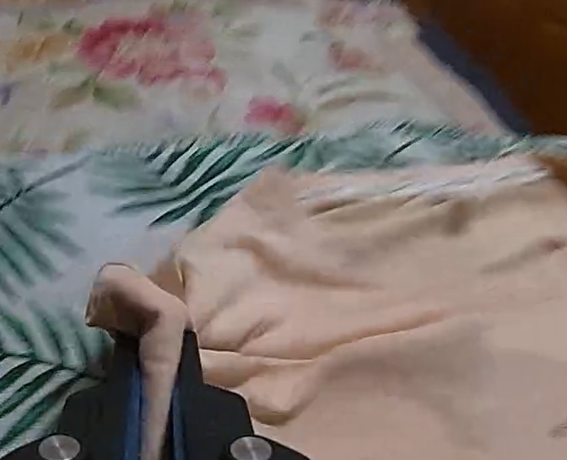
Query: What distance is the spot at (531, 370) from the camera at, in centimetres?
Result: About 20.0 centimetres
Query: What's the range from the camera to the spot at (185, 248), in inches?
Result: About 7.5 inches
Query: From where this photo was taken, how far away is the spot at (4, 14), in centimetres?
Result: About 88.4 centimetres
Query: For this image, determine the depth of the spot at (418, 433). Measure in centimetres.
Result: About 16.7 centimetres
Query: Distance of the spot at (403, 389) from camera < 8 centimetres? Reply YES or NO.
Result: NO
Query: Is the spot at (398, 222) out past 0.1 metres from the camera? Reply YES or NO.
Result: YES
